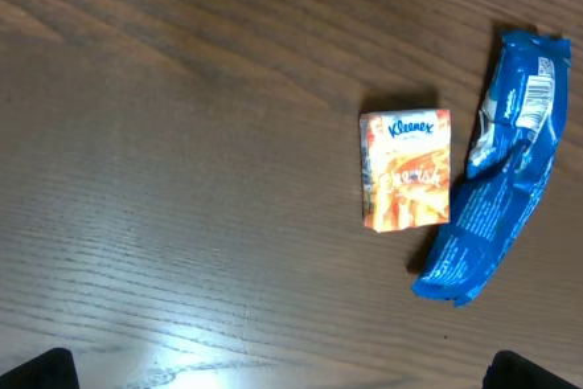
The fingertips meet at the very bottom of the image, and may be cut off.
1. With depth held fixed, what translation aligns the gripper with the orange pack in meters? Answer in JSON. Positive means right and down.
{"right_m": 0.077, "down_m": -0.004}
2. Fingertips to the long blue wrapper seen at 522,109: how far in meters? Answer in JSON.
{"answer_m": 0.256}
3. In gripper-forward terms, how far away is the orange pack from the tips in meters? Answer in JSON.
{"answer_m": 0.185}
